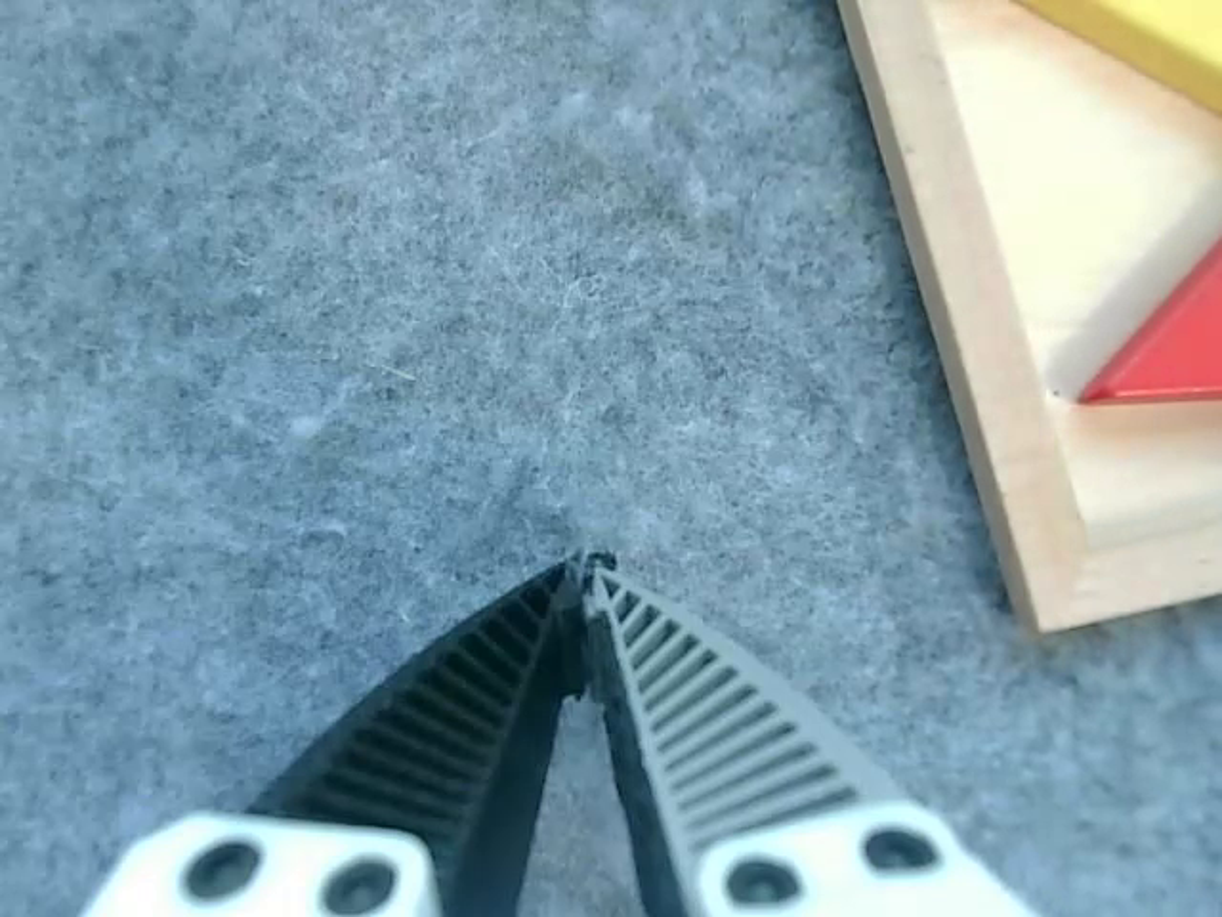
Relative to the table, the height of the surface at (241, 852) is 6 cm.
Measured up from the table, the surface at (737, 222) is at 0 cm.
